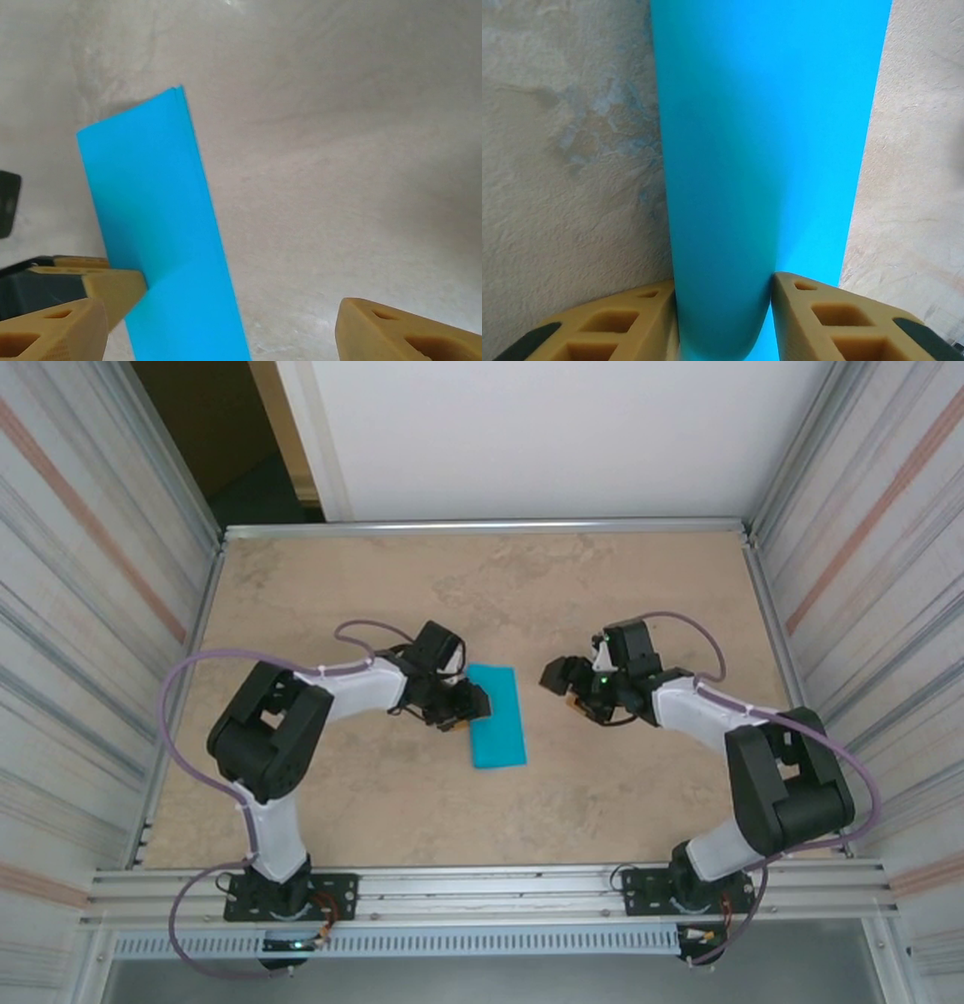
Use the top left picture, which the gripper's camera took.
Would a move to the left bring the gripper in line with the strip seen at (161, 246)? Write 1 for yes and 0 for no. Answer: 1
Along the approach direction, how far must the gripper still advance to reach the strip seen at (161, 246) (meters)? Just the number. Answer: 0.101
